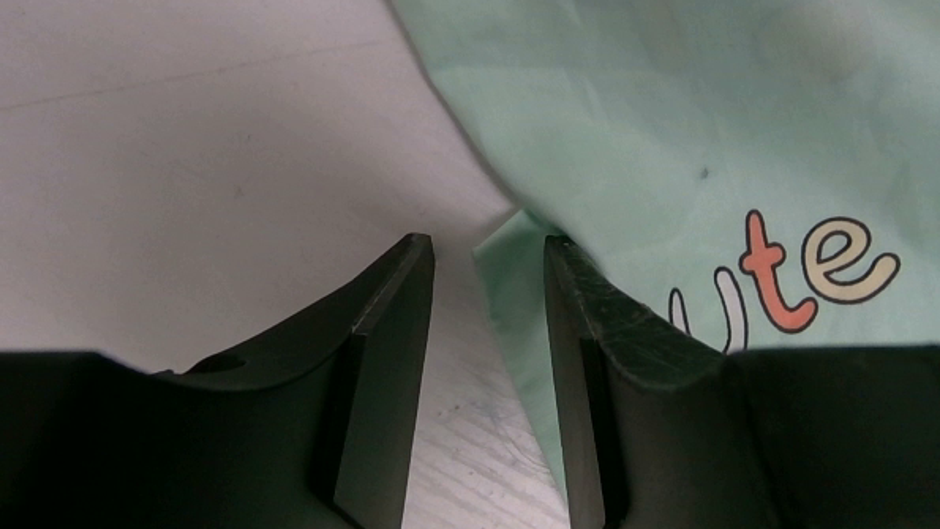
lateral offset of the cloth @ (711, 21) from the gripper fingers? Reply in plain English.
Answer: Roughly 2.1 inches to the right.
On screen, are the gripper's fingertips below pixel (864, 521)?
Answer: No.
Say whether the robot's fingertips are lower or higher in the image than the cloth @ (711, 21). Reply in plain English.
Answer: In the image, the robot's fingertips appear lower than the cloth @ (711, 21).
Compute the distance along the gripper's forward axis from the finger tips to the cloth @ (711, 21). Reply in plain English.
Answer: The cloth @ (711, 21) is 1.6 inches ahead.
